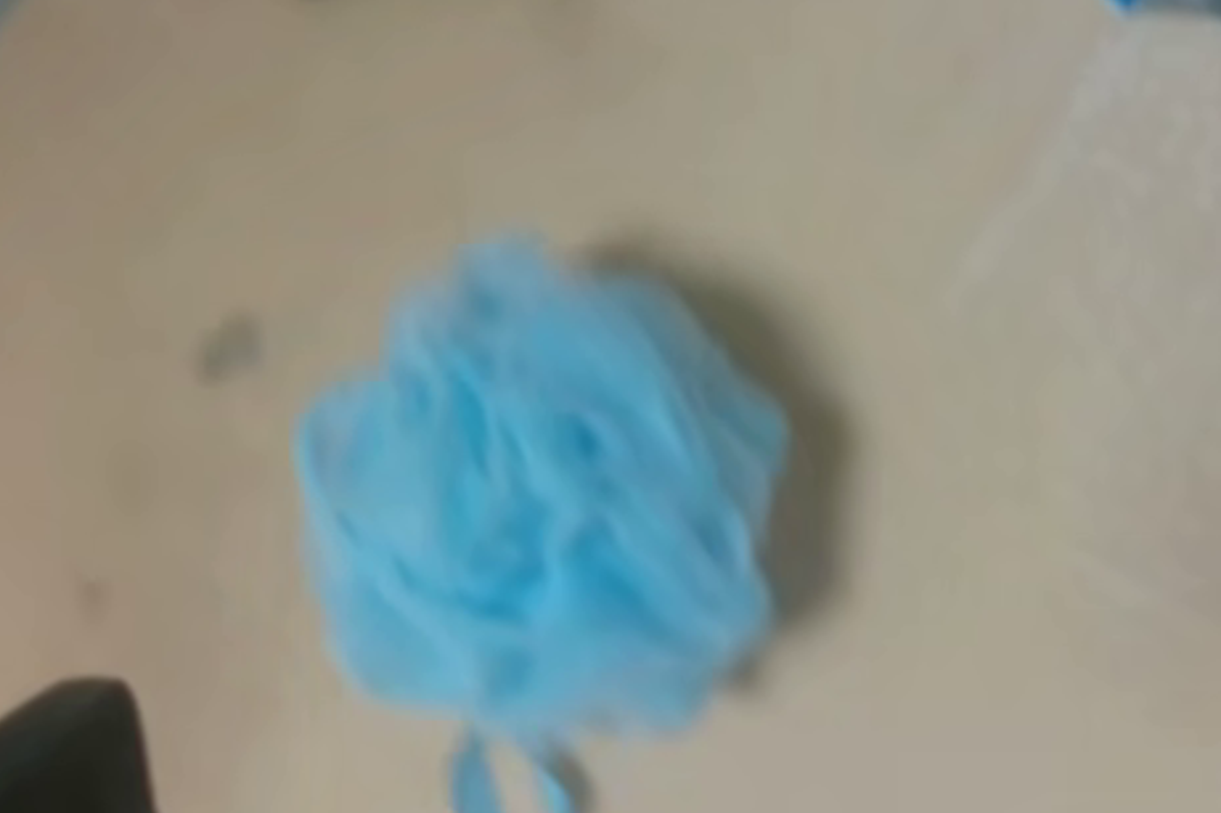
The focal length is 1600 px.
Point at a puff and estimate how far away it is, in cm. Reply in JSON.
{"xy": [546, 491], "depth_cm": 41.2}
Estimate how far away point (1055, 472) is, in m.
0.51
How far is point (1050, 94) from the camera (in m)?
0.55
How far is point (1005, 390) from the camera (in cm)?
52.1
